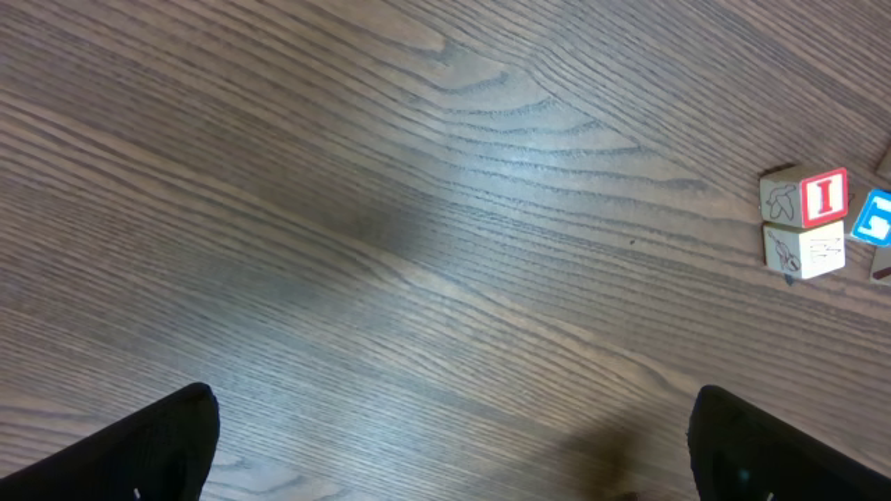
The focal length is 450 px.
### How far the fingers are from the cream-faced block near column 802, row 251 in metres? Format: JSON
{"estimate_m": 0.284}

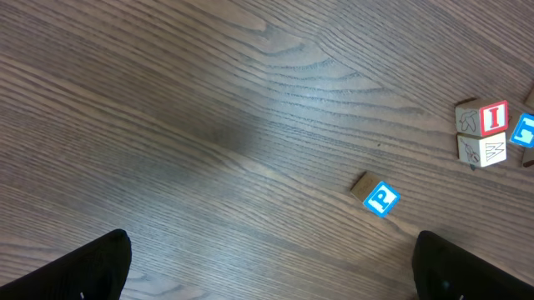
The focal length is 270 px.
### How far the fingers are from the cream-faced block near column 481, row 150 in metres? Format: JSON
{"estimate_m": 0.284}

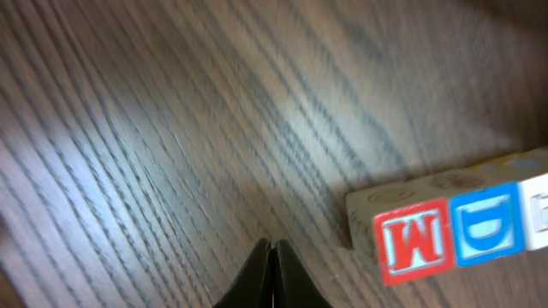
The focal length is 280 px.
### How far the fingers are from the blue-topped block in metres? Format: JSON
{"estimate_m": 0.085}

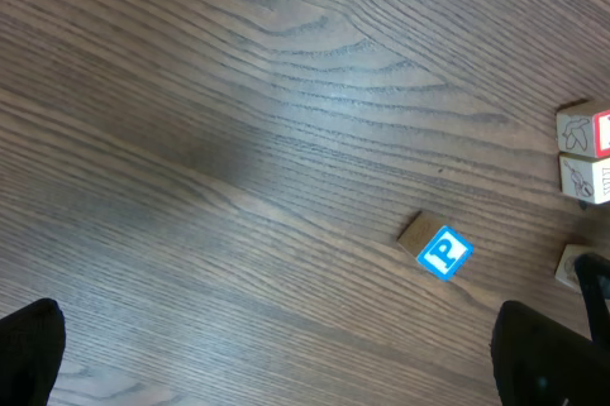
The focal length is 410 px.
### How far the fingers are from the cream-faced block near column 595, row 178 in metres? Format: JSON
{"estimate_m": 0.284}

